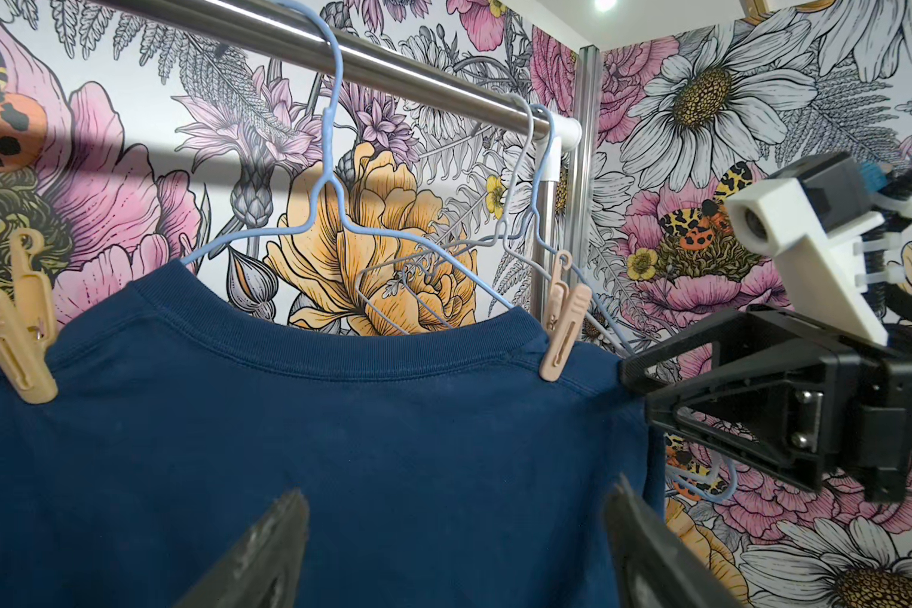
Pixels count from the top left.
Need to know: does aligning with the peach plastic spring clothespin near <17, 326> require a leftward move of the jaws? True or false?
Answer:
True.
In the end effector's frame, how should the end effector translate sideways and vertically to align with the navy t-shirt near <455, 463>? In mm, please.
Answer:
3 millimetres to the left / 97 millimetres down.
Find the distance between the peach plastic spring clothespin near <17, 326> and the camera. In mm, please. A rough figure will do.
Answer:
About 180 millimetres.
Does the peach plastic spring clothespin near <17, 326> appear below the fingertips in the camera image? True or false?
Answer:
False.
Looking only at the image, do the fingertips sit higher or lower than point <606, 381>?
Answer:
Lower.
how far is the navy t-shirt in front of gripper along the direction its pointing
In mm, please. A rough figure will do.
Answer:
About 97 millimetres.
